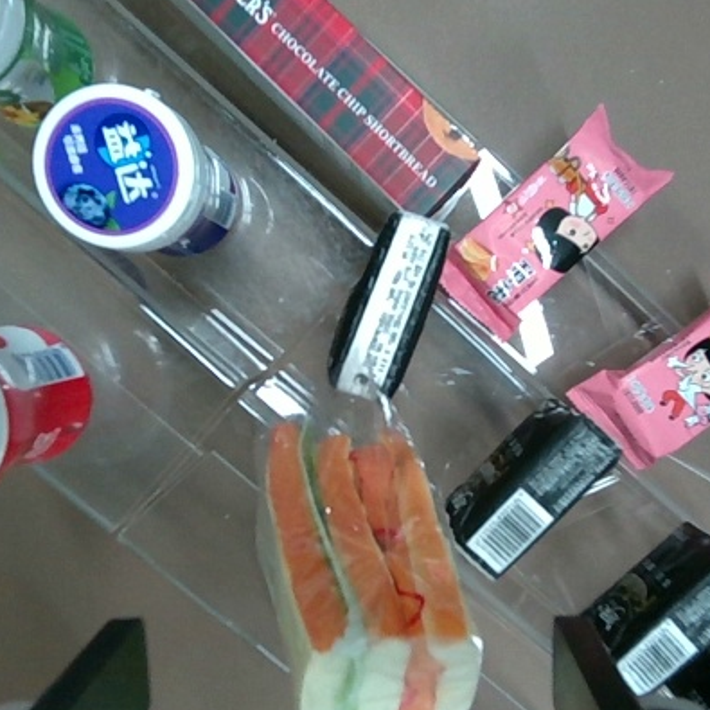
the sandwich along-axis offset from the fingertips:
1.4 cm
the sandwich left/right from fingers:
right by 0.2 cm
